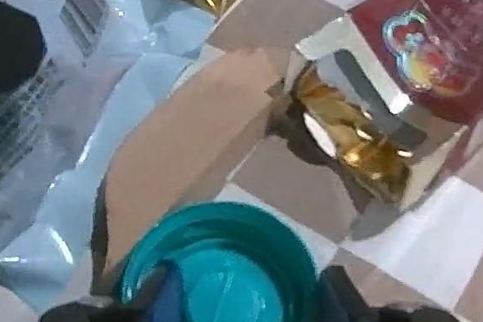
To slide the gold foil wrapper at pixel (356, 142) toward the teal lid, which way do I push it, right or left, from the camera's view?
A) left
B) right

A) left

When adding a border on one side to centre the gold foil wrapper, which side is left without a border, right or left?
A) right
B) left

B) left

